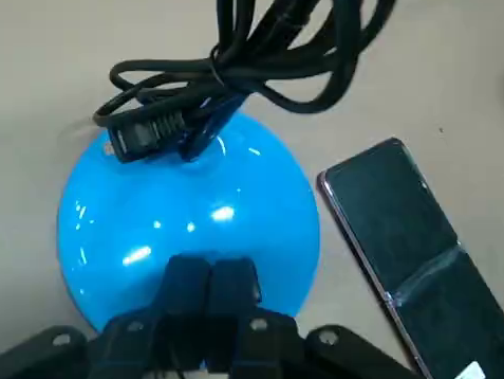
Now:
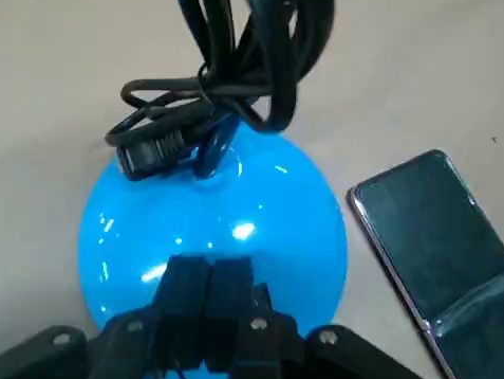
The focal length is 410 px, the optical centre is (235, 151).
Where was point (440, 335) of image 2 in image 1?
[399, 305]
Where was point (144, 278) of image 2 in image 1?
[126, 263]
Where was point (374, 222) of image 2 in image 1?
[342, 205]
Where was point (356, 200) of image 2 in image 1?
[326, 184]
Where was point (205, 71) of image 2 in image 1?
[216, 54]
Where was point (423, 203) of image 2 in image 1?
[383, 187]
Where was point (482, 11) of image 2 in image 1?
[430, 12]
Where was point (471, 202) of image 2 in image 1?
[424, 186]
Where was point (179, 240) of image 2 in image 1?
[161, 225]
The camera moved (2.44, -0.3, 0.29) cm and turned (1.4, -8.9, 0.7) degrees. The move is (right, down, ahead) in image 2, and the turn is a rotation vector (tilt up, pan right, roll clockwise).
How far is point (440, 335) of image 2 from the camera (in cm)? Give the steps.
In image 1: (399, 305)
Lens distortion: small
Without the rotation = (399, 305) rotated by (-1.4, 8.9, -0.7) degrees = (483, 327)
Disparity in x = 483 − 440 = 43 px
Pixels from centre = 483 − 235 = 248 px
Depth = (focal length × move right − pixels from centre × move ahead) ÷ disparity = (410 × 2.44 − 248 × 0.29) ÷ 43 = (1000.4 − 71.92) ÷ 43 = 928.48 ÷ 43 = 21.6 cm
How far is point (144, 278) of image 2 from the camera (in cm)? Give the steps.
In image 1: (126, 263)
Lens distortion: small
Without the rotation = (126, 263) rotated by (-1.4, 8.9, -0.7) degrees = (193, 271)
Disparity in x = 193 − 144 = 49 px
Pixels from centre = 193 − 235 = -42 px
Depth = (focal length × move right − pixels from centre × move ahead) ÷ disparity = (410 × 2.44 − (-42) × 0.29) ÷ 49 = (1000.4 − (-12.18)) ÷ 49 = 1012.58 ÷ 49 = 20.7 cm
